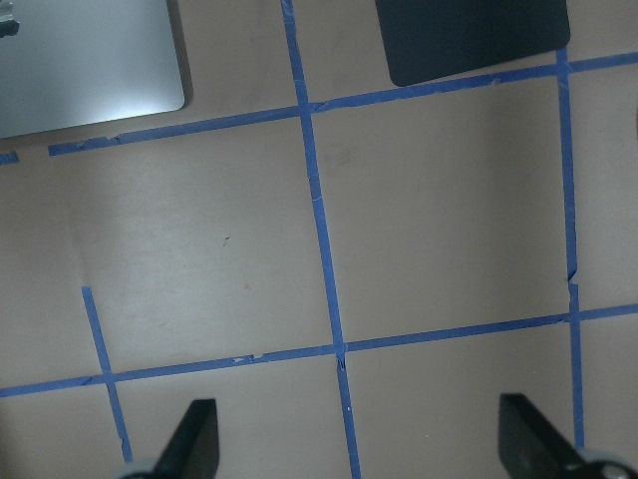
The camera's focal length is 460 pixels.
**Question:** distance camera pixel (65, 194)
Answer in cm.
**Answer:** 45.7 centimeters

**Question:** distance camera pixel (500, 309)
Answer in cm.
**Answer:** 47.0 centimeters

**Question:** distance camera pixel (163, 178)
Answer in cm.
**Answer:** 45.2 centimeters

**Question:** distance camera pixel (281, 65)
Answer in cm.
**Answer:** 42.9 centimeters

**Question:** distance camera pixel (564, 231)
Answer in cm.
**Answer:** 45.3 centimeters

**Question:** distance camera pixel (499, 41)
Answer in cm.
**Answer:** 41.9 centimeters

